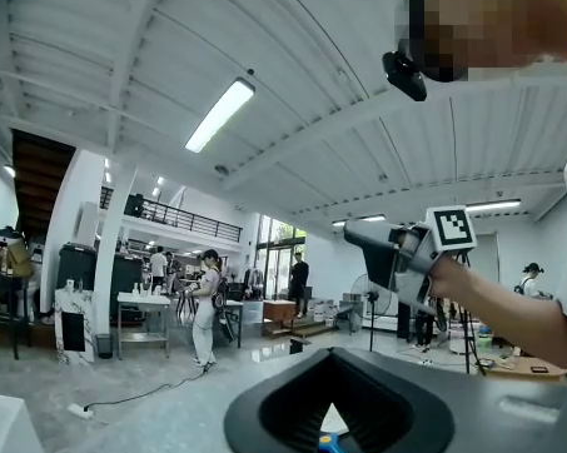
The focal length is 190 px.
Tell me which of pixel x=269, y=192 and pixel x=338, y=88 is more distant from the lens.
pixel x=269, y=192
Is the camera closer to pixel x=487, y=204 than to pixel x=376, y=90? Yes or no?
no
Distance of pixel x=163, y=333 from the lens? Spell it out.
nine feet
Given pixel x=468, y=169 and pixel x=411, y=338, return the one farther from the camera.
pixel x=411, y=338
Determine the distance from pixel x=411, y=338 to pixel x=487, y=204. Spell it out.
eleven feet
